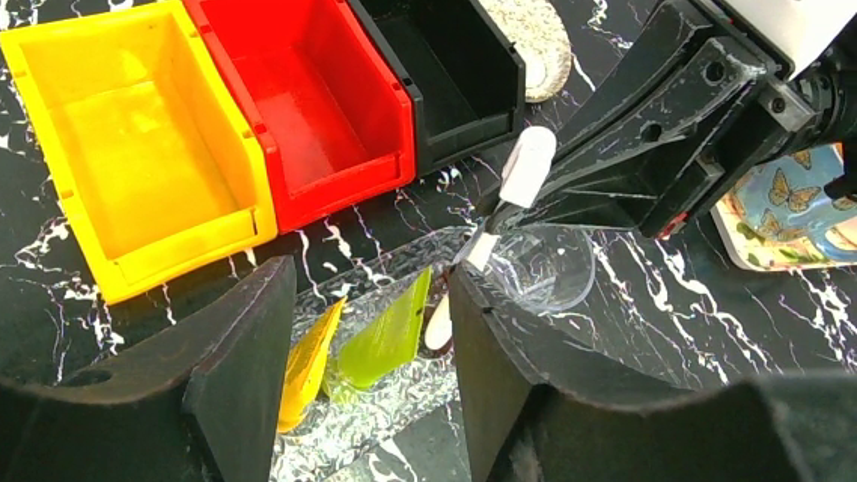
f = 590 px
nearest fingertip candidate the black bin at pixel <460, 71> vs the tray at pixel <155, 158> = tray
